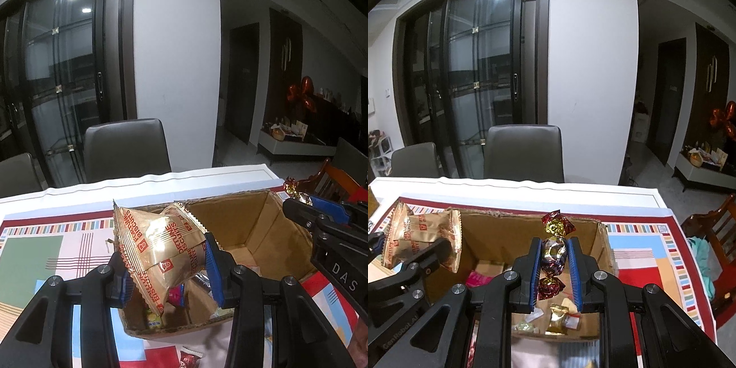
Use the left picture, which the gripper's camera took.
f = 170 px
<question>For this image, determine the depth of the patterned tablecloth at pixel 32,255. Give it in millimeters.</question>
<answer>About 266 mm</answer>
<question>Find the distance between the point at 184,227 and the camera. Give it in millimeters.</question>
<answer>About 97 mm</answer>
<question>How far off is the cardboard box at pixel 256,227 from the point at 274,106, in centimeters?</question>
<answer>About 242.6 cm</answer>
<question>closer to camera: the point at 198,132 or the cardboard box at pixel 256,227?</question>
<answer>The cardboard box at pixel 256,227</answer>
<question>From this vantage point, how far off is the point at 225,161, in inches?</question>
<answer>About 85.6 in</answer>
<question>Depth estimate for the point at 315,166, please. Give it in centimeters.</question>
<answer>About 235.7 cm</answer>
